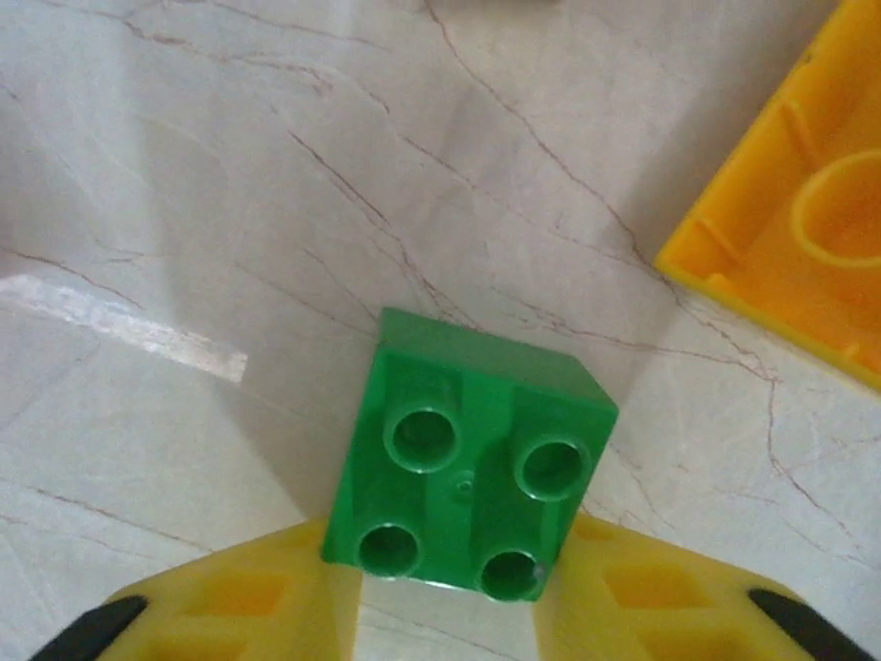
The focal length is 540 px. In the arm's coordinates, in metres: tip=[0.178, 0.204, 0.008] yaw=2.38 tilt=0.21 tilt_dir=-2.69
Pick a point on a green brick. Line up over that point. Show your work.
Green brick: at (468, 462)
Where the gripper would land: (442, 536)
Offset right in the image ≈ 0.001 m
Offset up in the image ≈ 0.025 m
Image right, in the arm's axes = (cos(yaw), sin(yaw)) = (cos(2.38), sin(2.38)) = (-0.724, 0.690)
Image up, in the arm's axes = (-sin(yaw), cos(yaw)) = (-0.690, -0.724)
Move = offset right * image right + offset up * image up = 0.001 * (-0.724, 0.690) + 0.025 * (-0.690, -0.724) = (-0.018, -0.017) m
New position = tip + move = (0.178, 0.204) + (-0.018, -0.017) = (0.160, 0.187) m
Length of the move = sqrt((-0.018)^2 + (-0.017)^2) = 0.025 m
Lined up to begin with (within 0.02 m)? 0.025 >= 0.02, so no
